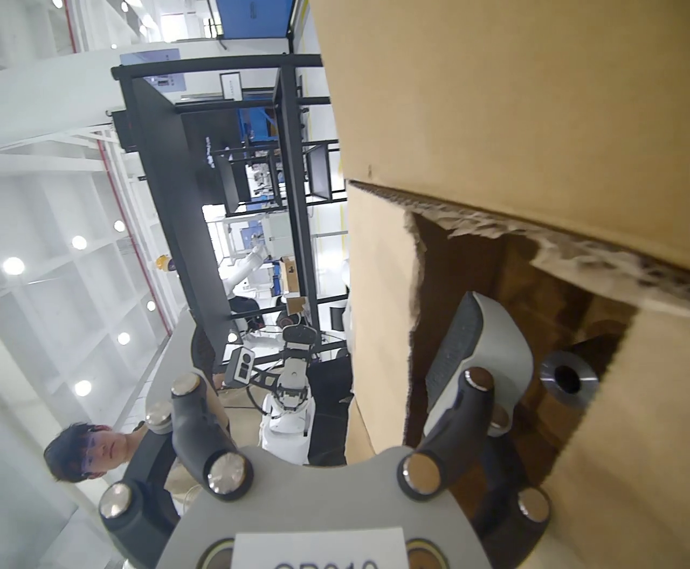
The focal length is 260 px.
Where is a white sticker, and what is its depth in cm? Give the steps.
Location: (363, 548)
Edges: (234, 548), (405, 548)
Apparent size = 405 - 234 = 171 px
Real size ≈ 3.2 cm
Depth = focal length × real size / apparent size = 260 × 3.2 / 171 = 4.9 cm
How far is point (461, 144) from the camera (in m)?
0.071
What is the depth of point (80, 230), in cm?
363.1
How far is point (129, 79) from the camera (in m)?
0.468
